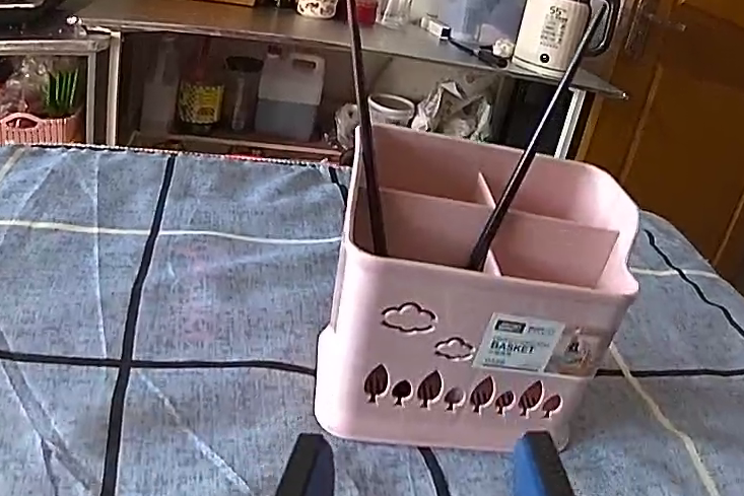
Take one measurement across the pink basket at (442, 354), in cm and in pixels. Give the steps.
Physical span ≈ 14.1 cm
Edge pixels: (337, 274), (615, 332)
Span in the image = sqrt((615 - 337)^2 + (332 - 274)^2) = 284 px
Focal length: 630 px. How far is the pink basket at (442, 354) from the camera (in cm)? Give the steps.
Distance from the camera = focal length * physical span / span in the image = 630 * 14.1 / 284 = 31.3 cm
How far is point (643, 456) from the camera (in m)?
0.35
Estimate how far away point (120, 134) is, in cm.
120.4
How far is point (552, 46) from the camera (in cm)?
126.0
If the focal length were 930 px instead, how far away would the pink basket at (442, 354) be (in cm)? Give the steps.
Distance from the camera = focal length * physical span / span in the image = 930 * 14.1 / 284 = 46.2 cm
